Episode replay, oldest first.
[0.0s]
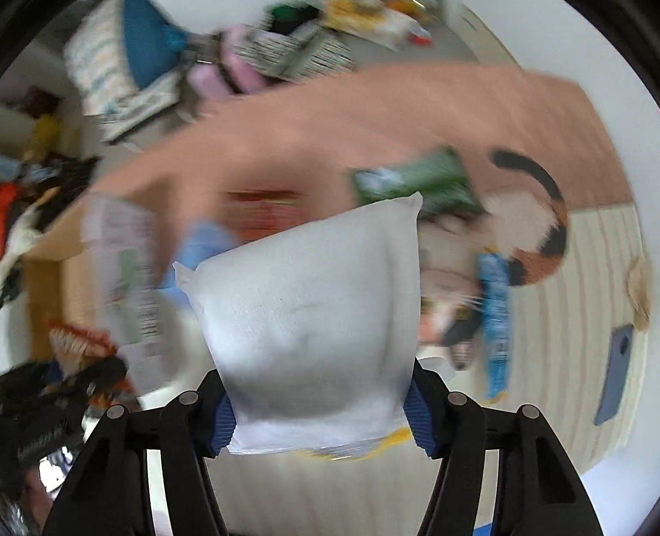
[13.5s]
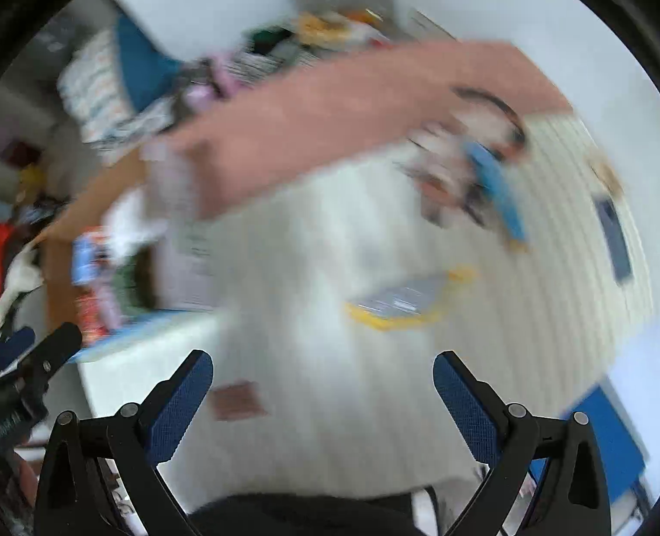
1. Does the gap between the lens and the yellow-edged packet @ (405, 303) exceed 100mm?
yes
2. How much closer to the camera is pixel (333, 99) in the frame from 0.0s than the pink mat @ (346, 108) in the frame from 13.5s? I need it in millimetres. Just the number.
99
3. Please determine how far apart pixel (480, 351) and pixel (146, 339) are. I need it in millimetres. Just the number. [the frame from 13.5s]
475
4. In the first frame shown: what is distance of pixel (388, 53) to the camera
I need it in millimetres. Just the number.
561
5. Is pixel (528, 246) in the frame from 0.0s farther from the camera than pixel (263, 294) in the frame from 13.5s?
no
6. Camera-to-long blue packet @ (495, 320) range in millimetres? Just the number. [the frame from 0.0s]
210
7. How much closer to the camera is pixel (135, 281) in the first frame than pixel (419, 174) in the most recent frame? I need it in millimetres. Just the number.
70
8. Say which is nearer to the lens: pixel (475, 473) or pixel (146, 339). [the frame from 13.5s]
pixel (475, 473)
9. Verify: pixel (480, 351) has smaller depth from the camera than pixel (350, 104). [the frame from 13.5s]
yes
